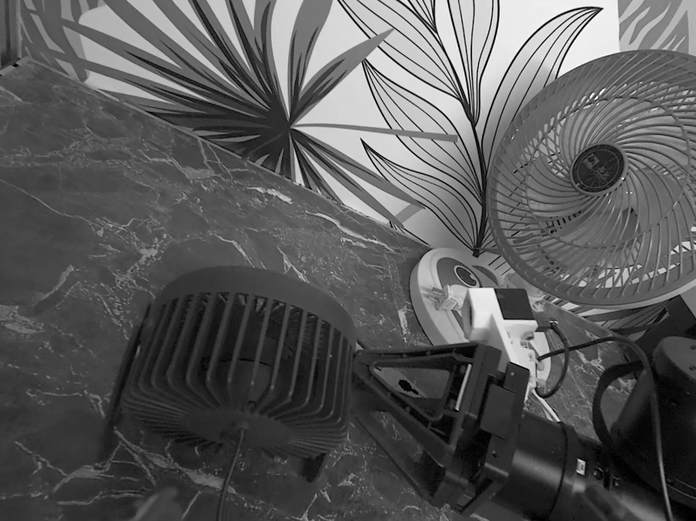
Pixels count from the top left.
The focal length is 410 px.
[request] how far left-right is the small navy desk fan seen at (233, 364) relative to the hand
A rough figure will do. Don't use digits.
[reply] Left by seven centimetres
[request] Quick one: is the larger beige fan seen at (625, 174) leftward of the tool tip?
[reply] No
